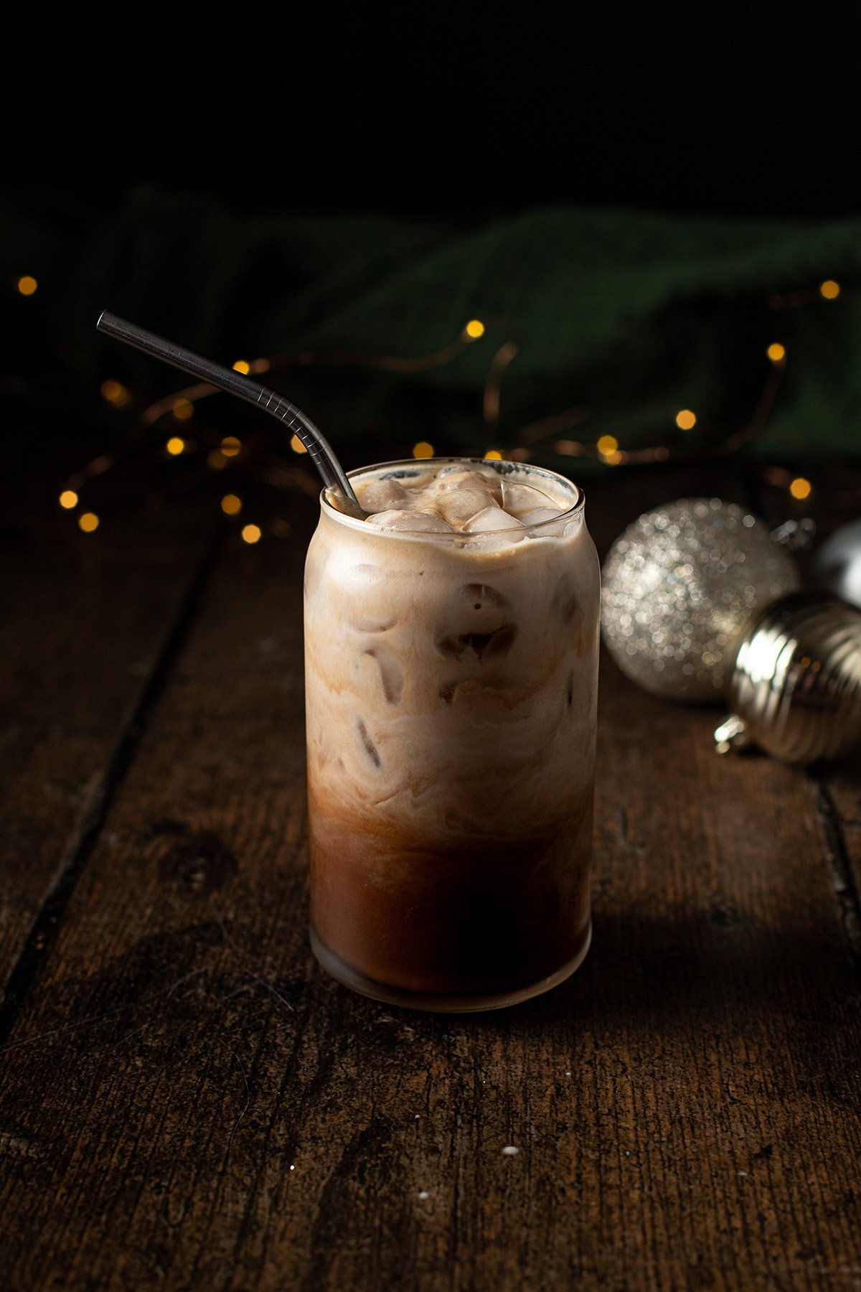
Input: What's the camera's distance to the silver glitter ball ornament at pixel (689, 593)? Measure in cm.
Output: ~66 cm.
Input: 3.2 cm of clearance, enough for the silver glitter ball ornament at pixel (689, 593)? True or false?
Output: False.
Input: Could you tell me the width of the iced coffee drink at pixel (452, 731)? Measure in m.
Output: ~0.07 m.
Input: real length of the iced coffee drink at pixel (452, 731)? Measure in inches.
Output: ~5 in.
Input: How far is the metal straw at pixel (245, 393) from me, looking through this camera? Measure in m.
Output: ~0.49 m.
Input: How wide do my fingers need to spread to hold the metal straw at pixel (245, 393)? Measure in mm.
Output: ~5 mm.
